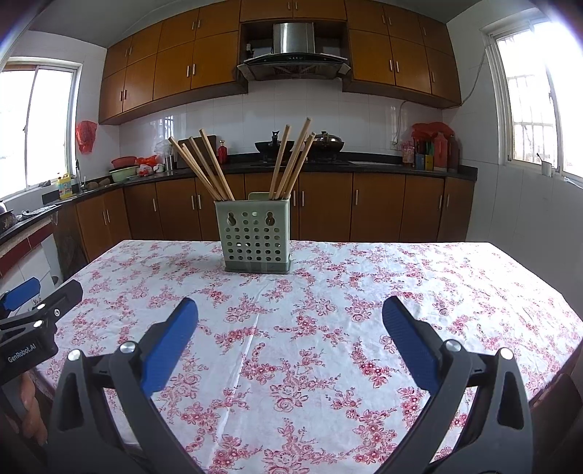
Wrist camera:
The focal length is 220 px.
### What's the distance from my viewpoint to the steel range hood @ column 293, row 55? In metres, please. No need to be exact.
about 1.23 m

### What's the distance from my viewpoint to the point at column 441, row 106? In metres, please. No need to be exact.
about 1.57 m

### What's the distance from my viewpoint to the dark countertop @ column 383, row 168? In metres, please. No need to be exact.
about 1.45 m

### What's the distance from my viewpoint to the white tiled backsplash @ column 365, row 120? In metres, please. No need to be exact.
about 1.81 m

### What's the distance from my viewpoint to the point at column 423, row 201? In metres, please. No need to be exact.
about 1.49 m

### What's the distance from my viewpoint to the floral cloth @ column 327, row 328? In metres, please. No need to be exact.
about 0.28 m

